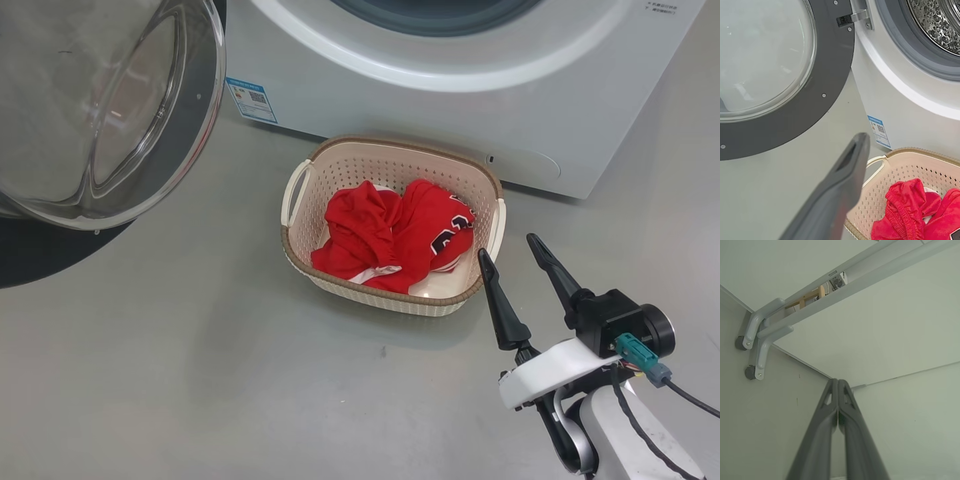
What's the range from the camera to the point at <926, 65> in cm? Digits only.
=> 47.2
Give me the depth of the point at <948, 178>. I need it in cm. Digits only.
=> 49.7
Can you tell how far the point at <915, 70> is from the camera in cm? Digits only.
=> 50.5
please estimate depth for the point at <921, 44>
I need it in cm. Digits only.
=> 48.4
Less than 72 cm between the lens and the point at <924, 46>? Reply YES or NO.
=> YES.
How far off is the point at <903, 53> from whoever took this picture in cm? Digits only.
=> 50.8
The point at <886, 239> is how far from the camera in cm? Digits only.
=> 49.2
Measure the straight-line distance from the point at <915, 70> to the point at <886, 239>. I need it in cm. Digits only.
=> 38.2
